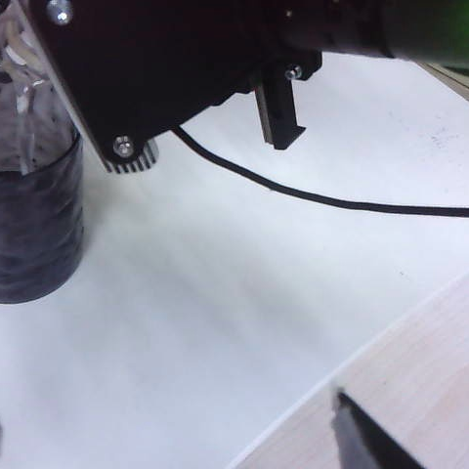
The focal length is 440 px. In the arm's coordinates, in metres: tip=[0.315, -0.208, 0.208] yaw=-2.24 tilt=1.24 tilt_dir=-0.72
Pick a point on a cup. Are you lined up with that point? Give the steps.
Cup: pixel (6, 225)
Spot straight below the gripper: below the image
Offset right in the image ~ -0.069 m
Offset up in the image ~ 0.093 m
Image right, in the arm's axes = (cos(yaw), sin(yaw)) = (cos(-2.24), sin(-2.24)) = (-0.620, -0.784)
Image up, in the arm's axes = (-sin(yaw), cos(yaw)) = (0.784, -0.620)
Move = offset right * image right + offset up * image up = -0.069 * (-0.620, -0.784) + 0.093 * (0.784, -0.620) = (0.116, -0.004) m
Goal = tip + move = (0.315, -0.208) + (0.116, -0.004) = (0.431, -0.212) m
Length of the move = sqrt(0.116**2 + (-0.004)**2) = 0.116 m
Lined up (within 0.02 m)? 0.116 >= 0.02, so no
